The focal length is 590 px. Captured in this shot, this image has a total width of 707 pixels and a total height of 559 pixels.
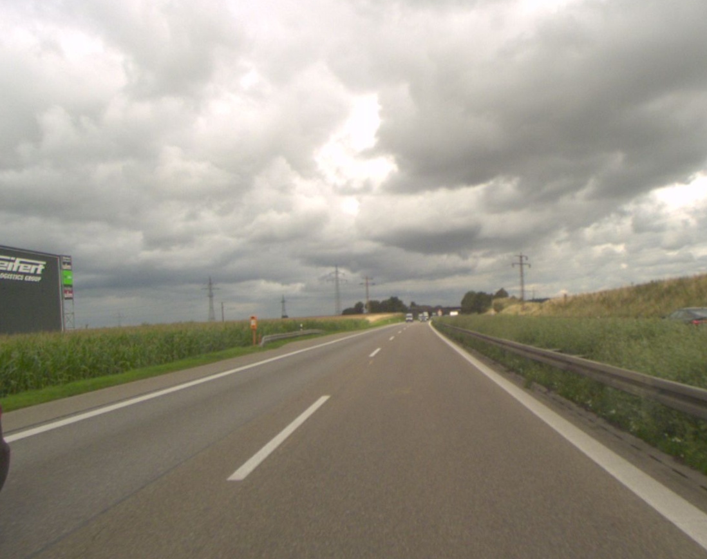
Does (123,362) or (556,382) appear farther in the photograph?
(123,362)

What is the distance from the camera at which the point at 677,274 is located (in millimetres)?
62246

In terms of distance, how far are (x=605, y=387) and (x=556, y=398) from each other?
9.15 feet

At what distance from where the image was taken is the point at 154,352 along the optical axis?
1177 inches

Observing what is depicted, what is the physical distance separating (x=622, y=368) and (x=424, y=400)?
424 centimetres

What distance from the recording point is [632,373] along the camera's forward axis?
24.1 feet

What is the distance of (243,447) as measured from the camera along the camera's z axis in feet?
25.7

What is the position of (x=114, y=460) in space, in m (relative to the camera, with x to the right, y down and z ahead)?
(-2.89, 2.27, 7.44)

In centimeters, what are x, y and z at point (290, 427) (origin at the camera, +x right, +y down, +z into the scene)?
(-91, 231, 903)

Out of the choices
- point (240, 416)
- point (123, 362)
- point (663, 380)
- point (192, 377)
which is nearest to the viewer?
point (663, 380)

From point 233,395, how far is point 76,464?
19.7 ft

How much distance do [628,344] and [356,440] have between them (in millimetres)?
5264

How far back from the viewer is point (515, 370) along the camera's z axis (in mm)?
15015

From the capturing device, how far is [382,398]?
11824 millimetres

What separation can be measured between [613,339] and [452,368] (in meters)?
7.56

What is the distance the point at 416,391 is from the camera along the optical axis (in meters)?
12.5

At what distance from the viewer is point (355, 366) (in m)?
19.7

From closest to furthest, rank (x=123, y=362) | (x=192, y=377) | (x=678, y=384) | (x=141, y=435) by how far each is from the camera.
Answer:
1. (x=678, y=384)
2. (x=141, y=435)
3. (x=192, y=377)
4. (x=123, y=362)

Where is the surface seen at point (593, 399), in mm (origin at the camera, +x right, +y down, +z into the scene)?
(3828, 1895, 8754)

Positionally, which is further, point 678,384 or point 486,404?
point 486,404

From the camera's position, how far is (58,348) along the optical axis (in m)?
23.5

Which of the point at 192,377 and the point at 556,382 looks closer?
the point at 556,382

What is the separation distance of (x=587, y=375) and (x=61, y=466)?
24.9 ft
